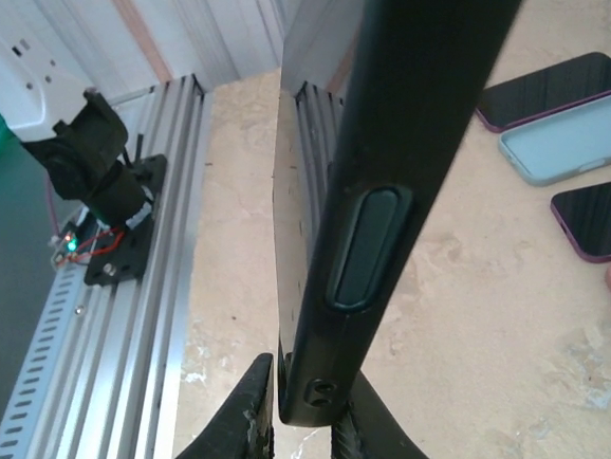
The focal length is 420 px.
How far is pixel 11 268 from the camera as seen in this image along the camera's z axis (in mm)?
510

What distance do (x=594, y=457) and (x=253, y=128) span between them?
0.478 m

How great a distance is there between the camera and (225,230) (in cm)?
44.9

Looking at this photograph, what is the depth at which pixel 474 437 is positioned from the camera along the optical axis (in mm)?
267

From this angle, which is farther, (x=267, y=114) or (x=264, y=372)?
(x=267, y=114)

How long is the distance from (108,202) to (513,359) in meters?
0.410

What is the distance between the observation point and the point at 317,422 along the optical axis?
0.077m

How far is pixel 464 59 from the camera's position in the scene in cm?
4.0

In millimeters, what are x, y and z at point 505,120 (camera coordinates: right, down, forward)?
(206, -112, 430)

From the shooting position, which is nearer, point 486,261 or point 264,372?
point 264,372

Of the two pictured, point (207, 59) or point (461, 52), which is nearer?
point (461, 52)

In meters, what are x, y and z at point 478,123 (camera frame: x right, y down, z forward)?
(0.186, -0.114, 0.449)

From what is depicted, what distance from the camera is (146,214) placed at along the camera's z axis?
1.586 ft

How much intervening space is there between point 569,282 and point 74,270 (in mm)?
492

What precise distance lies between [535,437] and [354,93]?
11.62 inches

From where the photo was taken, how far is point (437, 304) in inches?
13.06

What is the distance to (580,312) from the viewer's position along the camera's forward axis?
29.8 cm
